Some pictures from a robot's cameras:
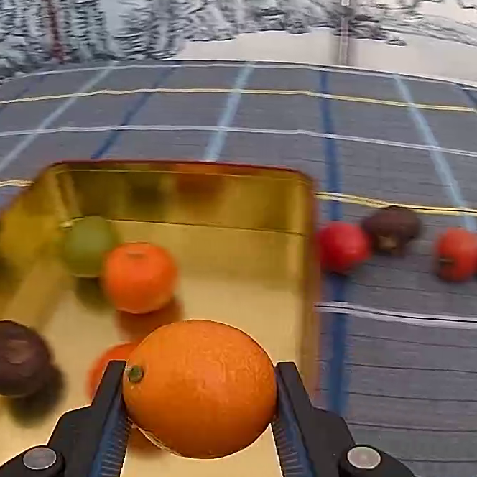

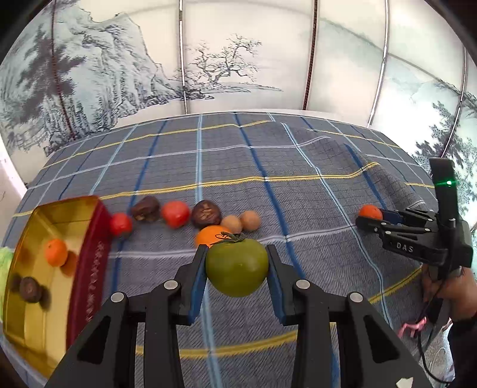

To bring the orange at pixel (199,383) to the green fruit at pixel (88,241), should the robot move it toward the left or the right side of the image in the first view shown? Left.
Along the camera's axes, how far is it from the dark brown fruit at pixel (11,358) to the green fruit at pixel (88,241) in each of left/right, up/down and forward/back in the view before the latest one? 0.024 m to the right, 0.056 m up and 0.055 m forward.
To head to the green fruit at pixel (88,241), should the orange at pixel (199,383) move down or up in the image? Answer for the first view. Up.
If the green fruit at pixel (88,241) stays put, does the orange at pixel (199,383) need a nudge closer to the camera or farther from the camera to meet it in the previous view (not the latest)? Farther.
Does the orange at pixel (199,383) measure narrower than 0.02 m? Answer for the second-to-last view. Nope.
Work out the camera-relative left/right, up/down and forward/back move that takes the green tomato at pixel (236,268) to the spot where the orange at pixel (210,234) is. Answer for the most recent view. 0.026 m to the left, 0.003 m up and 0.086 m forward.
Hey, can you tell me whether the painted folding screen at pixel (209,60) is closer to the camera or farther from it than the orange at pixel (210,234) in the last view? Farther.
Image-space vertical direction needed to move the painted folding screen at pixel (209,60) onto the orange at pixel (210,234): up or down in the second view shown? Down.
